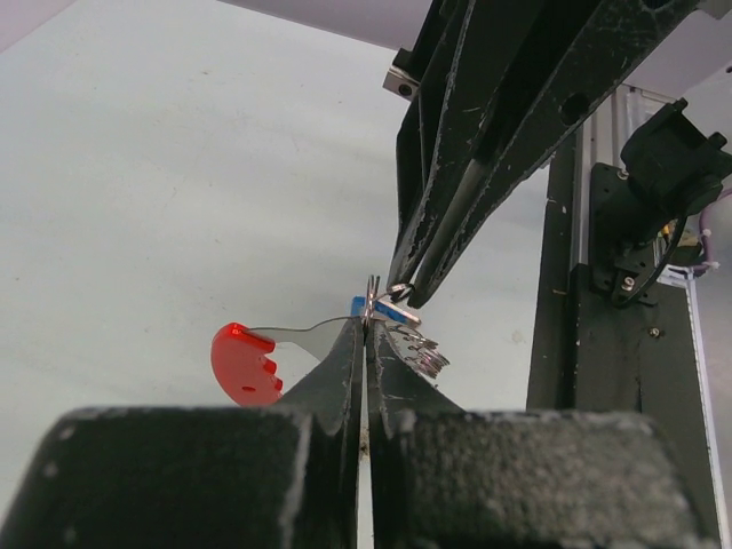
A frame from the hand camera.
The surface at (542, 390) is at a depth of 40.9 centimeters.
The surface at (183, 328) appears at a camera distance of 39.4 centimeters.
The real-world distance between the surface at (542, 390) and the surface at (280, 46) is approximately 57.5 centimeters.
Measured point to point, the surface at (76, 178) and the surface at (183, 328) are 22.3 centimeters apart.
